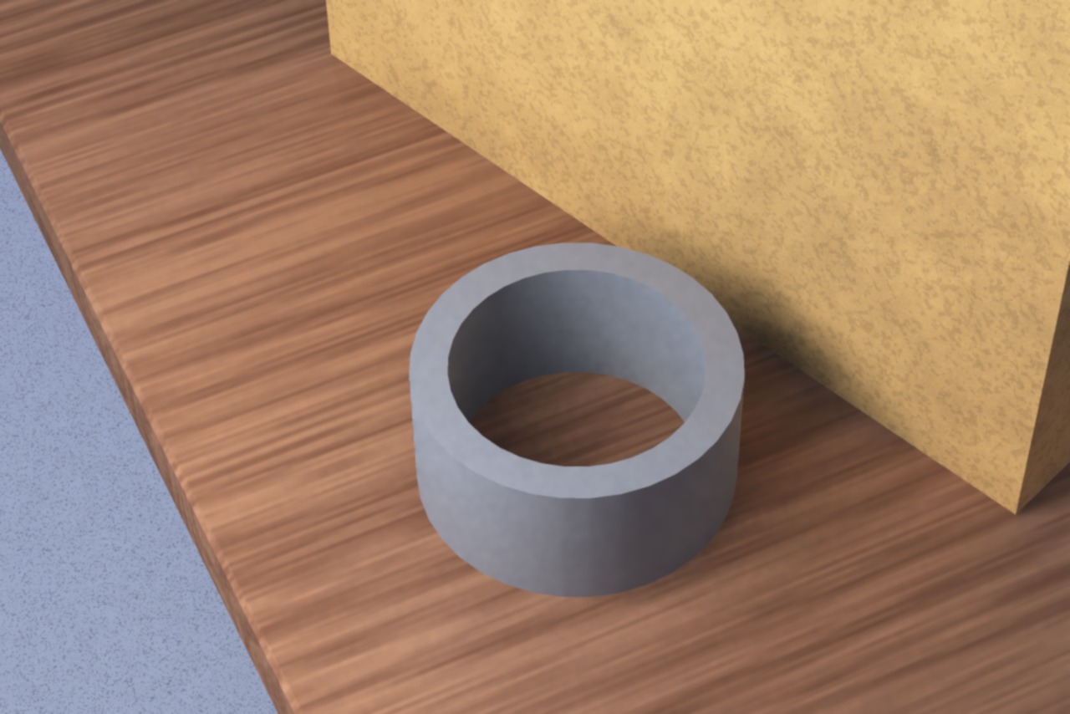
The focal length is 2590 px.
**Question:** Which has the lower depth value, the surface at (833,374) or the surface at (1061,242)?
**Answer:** the surface at (1061,242)

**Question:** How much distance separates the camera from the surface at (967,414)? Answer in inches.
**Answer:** roughly 30 in

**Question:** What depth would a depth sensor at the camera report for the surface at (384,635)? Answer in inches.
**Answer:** roughly 30 in

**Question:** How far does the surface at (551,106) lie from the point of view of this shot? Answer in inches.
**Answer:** roughly 33 in

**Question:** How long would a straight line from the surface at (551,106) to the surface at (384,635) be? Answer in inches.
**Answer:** roughly 7 in

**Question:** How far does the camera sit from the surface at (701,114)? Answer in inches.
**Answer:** roughly 31 in

